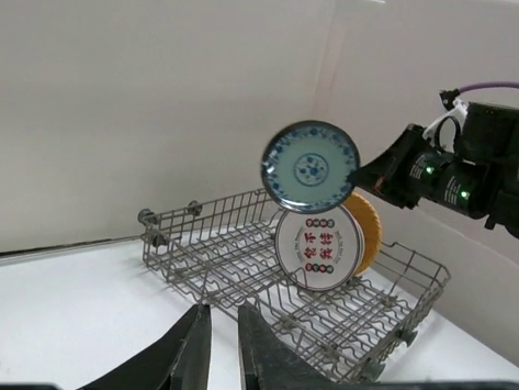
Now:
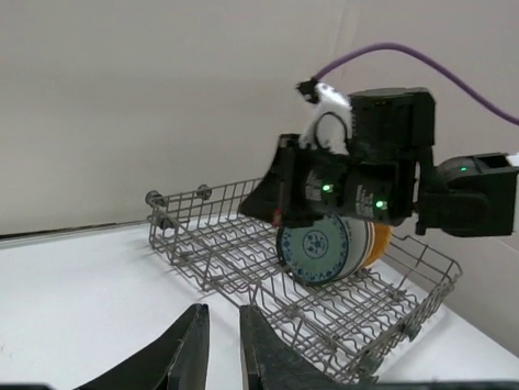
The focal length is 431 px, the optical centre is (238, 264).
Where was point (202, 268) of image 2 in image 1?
[198, 284]
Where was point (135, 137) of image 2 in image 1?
[127, 155]
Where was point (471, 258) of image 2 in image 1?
[458, 262]
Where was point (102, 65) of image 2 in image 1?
[94, 86]
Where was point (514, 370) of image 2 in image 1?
[505, 372]
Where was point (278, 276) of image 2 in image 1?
[273, 288]
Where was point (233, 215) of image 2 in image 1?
[223, 230]
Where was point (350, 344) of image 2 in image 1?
[348, 352]
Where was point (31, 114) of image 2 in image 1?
[25, 135]
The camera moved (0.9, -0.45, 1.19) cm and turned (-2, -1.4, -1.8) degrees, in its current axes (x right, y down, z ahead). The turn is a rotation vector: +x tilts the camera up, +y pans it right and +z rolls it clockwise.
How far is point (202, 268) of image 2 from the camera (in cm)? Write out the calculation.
Same point in image 1: (198, 284)
Lens distortion: small
Without the rotation = (198, 284) rotated by (2, 1.4, 1.8) degrees = (208, 268)
Parallax in x = 208 - 202 = 6 px, too small to triangulate
Estimated depth: about 75.6 cm
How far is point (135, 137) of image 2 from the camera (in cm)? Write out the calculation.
Same point in image 1: (127, 155)
Lens distortion: small
Without the rotation = (127, 155) rotated by (2, 1.4, 1.8) degrees = (141, 136)
Parallax in x = 141 - 135 = 6 px, too small to triangulate
Estimated depth: about 78.2 cm
